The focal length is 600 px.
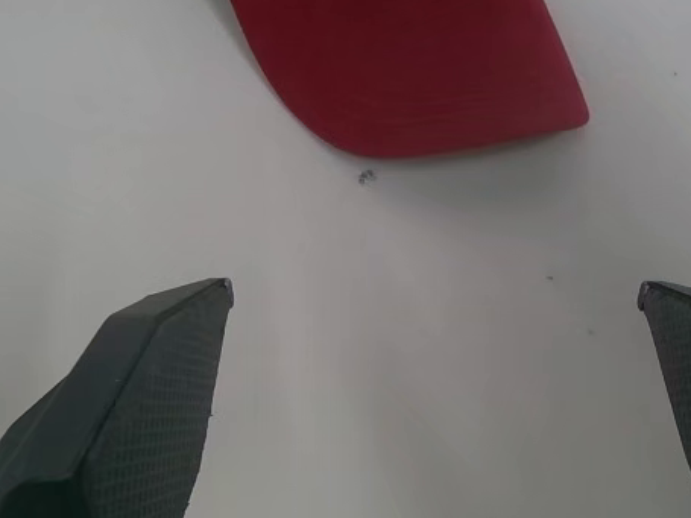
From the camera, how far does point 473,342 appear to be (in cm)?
20.5

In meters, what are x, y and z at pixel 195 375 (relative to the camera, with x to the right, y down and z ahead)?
(-0.021, 0.017, 0.087)

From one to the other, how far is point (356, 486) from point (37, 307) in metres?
0.107

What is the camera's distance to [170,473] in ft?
0.249

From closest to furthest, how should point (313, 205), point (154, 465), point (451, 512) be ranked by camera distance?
point (154, 465) < point (451, 512) < point (313, 205)

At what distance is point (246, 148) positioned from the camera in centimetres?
22.7

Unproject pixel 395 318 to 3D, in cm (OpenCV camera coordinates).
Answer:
(1.7, 2.0, 20.4)

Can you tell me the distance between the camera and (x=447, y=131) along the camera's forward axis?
0.242 meters

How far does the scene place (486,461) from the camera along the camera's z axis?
0.599ft

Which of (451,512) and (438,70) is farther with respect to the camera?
(438,70)

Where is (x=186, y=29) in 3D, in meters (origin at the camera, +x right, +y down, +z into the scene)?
(-0.066, -0.096, 0.251)

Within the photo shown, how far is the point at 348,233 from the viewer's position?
0.714 ft

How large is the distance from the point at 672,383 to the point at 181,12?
9.43 inches

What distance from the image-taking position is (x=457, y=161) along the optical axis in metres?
0.247

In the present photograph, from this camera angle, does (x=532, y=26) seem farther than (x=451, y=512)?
Yes

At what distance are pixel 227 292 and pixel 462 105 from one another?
17.3 centimetres

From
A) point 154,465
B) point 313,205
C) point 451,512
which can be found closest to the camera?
point 154,465

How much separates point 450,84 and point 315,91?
0.188ft

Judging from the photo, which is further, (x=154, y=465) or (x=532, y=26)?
(x=532, y=26)

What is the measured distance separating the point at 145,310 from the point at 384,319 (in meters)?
0.129

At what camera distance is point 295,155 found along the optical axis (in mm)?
230

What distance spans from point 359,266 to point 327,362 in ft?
0.125

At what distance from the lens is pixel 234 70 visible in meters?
0.246
